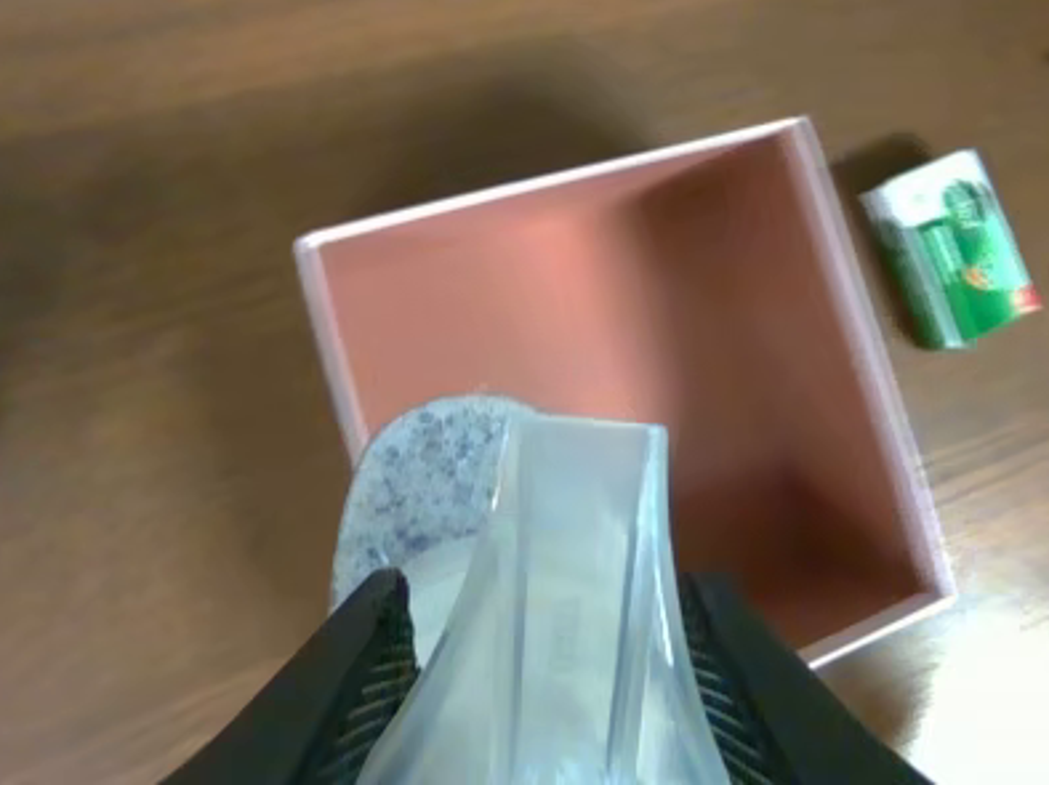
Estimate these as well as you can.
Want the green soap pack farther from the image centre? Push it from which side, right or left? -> Left
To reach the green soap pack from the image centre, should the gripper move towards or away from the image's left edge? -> Away from
